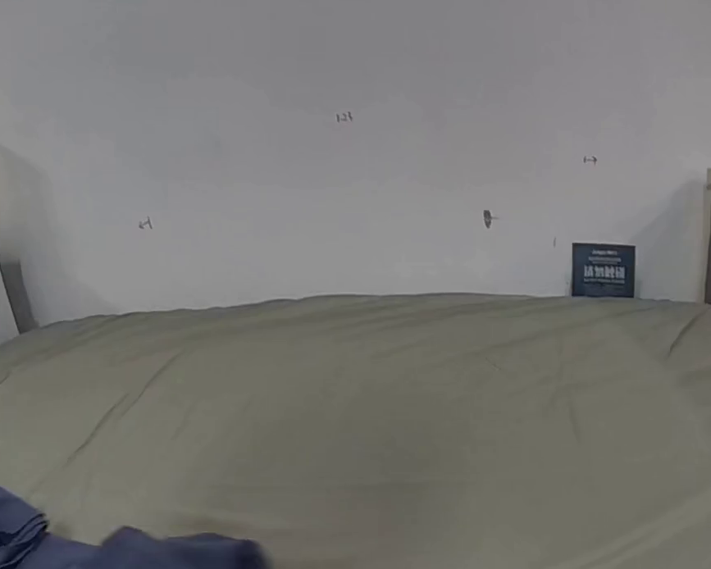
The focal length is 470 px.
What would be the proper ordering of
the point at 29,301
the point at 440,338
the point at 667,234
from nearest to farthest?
the point at 440,338 < the point at 667,234 < the point at 29,301

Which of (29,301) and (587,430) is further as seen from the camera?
(29,301)

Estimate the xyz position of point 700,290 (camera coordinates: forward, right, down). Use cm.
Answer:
(106.1, 93.0, -5.1)

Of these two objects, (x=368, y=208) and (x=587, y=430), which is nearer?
(x=587, y=430)

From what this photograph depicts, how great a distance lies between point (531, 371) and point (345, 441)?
308 mm

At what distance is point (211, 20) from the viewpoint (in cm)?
118.8

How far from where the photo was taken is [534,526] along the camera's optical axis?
0.343 m

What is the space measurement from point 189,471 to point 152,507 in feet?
0.220

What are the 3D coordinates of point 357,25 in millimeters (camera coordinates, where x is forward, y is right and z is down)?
(1137, 15, -689)

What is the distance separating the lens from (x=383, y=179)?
1218mm

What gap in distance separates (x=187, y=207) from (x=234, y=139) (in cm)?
24.5

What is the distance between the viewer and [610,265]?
1.145 meters

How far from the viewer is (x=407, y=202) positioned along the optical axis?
1218 mm

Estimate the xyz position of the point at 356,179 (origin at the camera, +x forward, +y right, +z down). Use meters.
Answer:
(1.229, 0.004, -0.280)

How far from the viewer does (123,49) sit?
1245 millimetres

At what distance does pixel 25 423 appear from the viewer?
2.072 feet

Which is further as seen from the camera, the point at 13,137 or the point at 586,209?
the point at 13,137

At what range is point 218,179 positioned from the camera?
1293 mm

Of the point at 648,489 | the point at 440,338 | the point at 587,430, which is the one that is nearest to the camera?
the point at 648,489

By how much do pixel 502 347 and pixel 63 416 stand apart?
73.8 cm

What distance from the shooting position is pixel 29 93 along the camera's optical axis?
52.34 inches

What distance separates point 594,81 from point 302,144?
77.3cm

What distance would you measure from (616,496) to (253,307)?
37.28 inches
